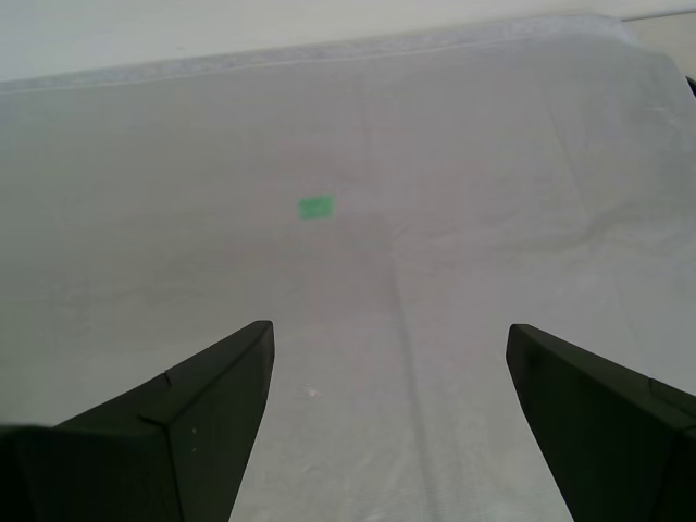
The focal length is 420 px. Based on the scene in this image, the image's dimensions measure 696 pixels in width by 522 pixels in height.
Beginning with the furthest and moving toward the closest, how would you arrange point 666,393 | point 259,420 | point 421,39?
point 421,39 > point 259,420 > point 666,393

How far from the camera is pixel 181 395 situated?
65 millimetres

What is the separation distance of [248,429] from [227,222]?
11.04 inches

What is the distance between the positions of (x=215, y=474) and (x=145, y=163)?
14.22 inches

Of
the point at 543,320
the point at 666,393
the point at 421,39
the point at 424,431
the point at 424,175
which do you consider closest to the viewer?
the point at 666,393

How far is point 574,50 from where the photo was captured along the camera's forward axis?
422mm

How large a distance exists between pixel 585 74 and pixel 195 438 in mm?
476

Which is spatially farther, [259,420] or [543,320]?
[543,320]

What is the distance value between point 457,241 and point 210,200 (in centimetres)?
20.8

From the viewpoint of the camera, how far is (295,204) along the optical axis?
1.153 feet

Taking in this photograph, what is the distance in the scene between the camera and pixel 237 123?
15.17 inches

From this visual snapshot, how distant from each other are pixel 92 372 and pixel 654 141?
50.4cm

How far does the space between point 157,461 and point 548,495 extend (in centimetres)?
29.2

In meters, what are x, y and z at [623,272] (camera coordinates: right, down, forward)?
(0.210, 0.007, 0.328)

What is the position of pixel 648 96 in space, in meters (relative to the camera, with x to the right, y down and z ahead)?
(0.280, -0.161, 0.399)

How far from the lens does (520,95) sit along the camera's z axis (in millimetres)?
398

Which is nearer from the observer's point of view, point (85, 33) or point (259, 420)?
point (259, 420)

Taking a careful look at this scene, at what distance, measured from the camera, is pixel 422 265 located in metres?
0.33

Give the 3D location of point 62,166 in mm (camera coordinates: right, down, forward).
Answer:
(-263, -86, 367)

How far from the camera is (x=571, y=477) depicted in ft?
0.26

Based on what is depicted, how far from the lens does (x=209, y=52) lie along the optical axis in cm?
41.4

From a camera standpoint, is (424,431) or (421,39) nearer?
(424,431)

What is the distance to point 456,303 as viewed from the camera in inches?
12.54
